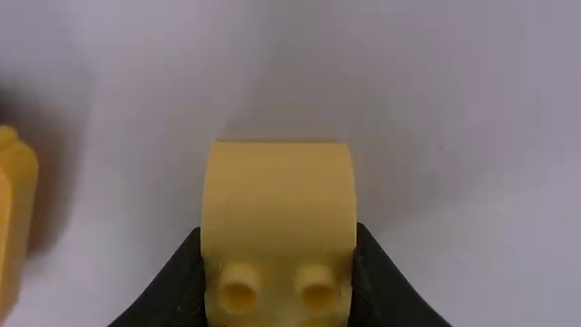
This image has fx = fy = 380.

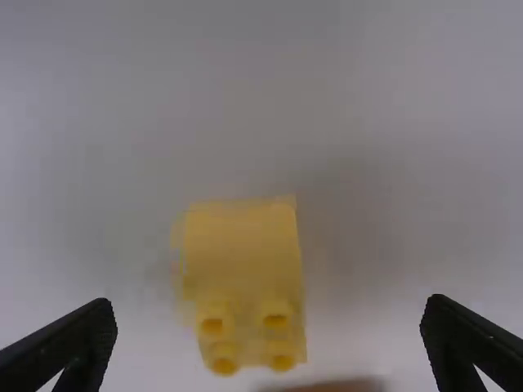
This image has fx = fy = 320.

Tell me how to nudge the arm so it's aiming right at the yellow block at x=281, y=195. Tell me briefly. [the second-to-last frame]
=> 0.1 centimetres to the right and 2.3 centimetres up, then it's aligned.
